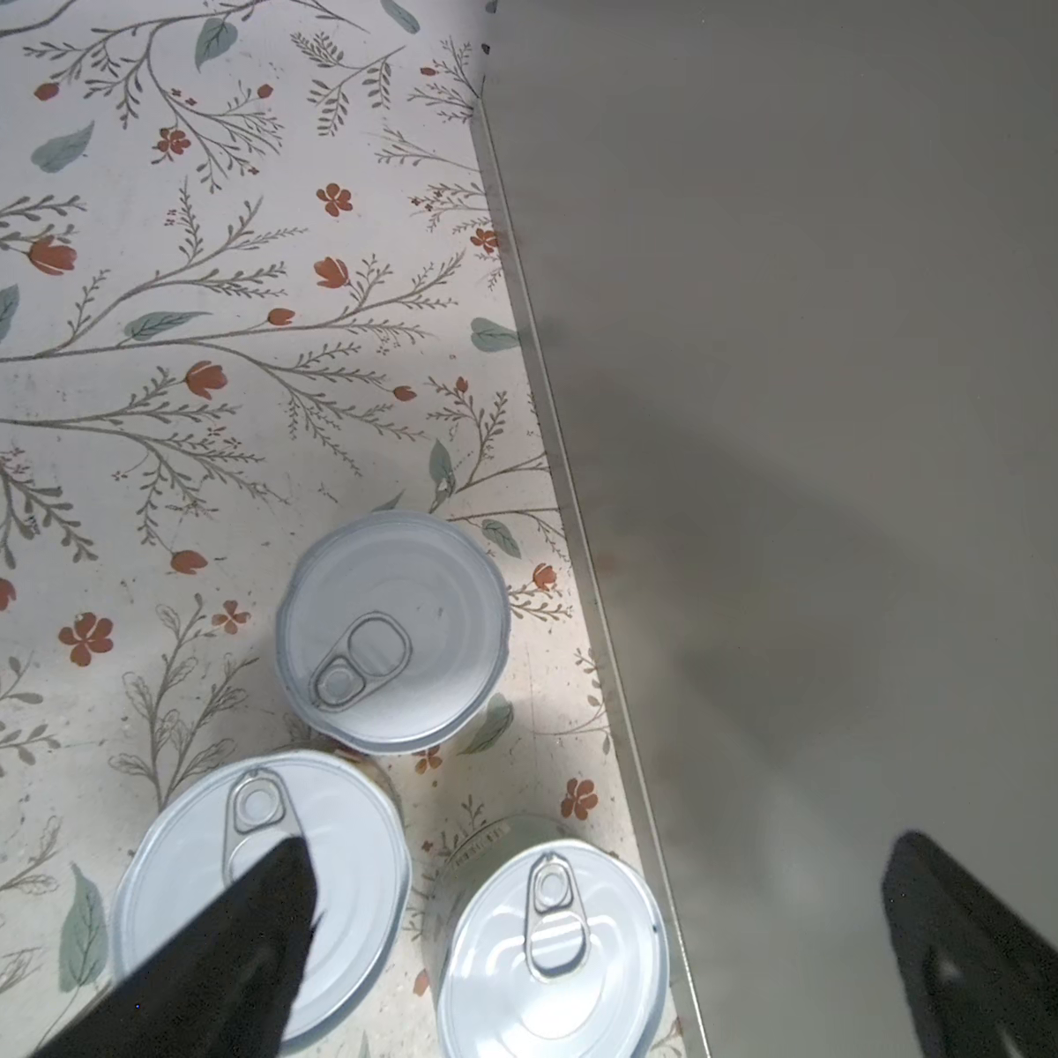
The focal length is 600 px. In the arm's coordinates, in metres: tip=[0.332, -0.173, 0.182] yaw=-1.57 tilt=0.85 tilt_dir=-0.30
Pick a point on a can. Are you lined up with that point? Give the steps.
Can: pixel (543, 923)
Where the gripper would land if lowered vertically: (461, 797)
Error right in the picture ~ 0.021 m
Error up in the picture ~ -0.031 m
Picture right, in the arm's axes = (cos(yaw), sin(yaw)) = (cos(-1.57), sin(-1.57)) = (0.001, -1.000)
Picture up, in the arm's axes = (-sin(yaw), cos(yaw)) = (1.000, 0.001)
Move = error right * picture right + error up * picture up = 0.021 * (0.001, -1.000) + (-0.031) * (1.000, 0.001) = (-0.031, -0.021) m
Target = tip + move = (0.332, -0.173) + (-0.031, -0.021) = (0.301, -0.194) m
Length of the move = sqrt((-0.031)**2 + (-0.021)**2) = 0.037 m
Lined up (within 0.02 m)? 0.037 >= 0.02, so no
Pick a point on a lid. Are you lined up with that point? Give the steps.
Lid: pixel (397, 611)
Where the gripper would land if lowered vertically: (461, 797)
Error right in the picture ~ -0.033 m
Error up in the picture ~ 0.059 m
Picture right, in the arm's axes = (cos(yaw), sin(yaw)) = (cos(-1.57), sin(-1.57)) = (0.001, -1.000)
Picture up, in the arm's axes = (-sin(yaw), cos(yaw)) = (1.000, 0.001)
Move = error right * picture right + error up * picture up = -0.033 * (0.001, -1.000) + 0.059 * (1.000, 0.001) = (0.059, 0.033) m
Target = tip + move = (0.332, -0.173) + (0.059, 0.033) = (0.391, -0.140) m
Length of the move = sqrt(0.059**2 + 0.033**2) = 0.068 m
Lined up (within 0.02 m)? 0.068 >= 0.02, so no
